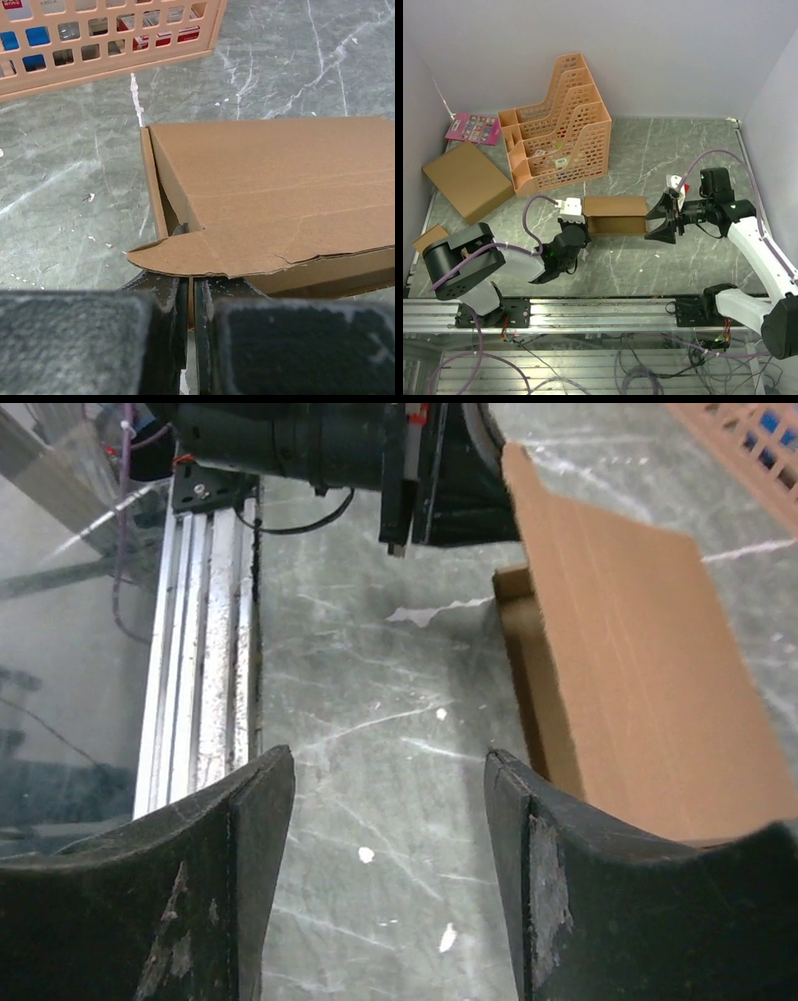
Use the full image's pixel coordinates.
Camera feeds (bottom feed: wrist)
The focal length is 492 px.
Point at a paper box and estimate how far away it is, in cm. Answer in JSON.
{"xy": [623, 652], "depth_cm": 23.4}
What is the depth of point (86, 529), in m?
0.483
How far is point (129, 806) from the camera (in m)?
0.363
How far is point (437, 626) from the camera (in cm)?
36.8
